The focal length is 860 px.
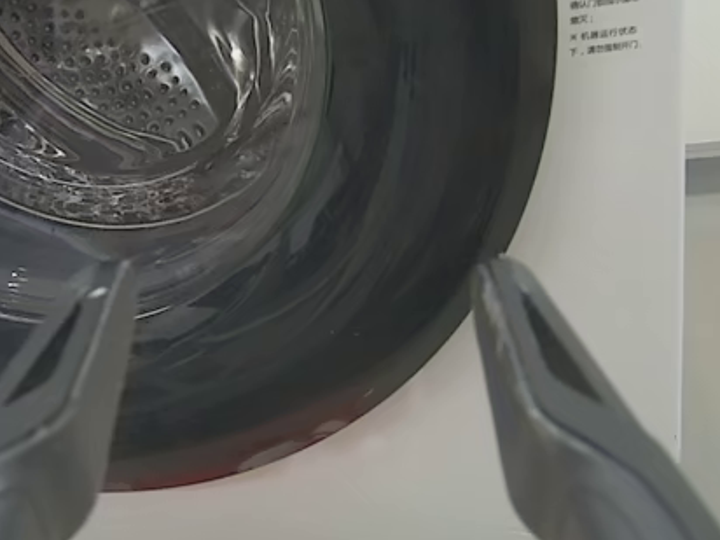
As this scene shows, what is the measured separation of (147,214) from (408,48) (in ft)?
0.56

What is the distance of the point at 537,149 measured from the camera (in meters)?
0.39

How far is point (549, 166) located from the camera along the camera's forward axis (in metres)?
0.41

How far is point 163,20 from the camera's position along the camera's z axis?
0.44 meters

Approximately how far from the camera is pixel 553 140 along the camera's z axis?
0.41m

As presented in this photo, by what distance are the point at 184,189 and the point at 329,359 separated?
0.394ft

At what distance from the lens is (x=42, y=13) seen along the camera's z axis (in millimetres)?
442

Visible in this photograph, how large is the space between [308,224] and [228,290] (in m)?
0.06

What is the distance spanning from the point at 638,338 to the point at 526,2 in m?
0.20

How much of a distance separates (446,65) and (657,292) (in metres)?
0.17

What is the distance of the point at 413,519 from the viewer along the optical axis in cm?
52.8

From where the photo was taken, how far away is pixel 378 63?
39.1cm

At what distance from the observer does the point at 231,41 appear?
1.433ft

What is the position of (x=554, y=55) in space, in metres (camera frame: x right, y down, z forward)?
(0.083, -0.093, 0.369)

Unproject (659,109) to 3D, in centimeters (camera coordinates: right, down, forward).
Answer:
(13.8, -7.5, 40.0)

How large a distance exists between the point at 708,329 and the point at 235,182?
2.094 feet

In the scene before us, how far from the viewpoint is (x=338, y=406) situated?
0.46 meters

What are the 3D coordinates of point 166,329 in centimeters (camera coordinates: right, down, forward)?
(-10.2, 3.0, 44.9)
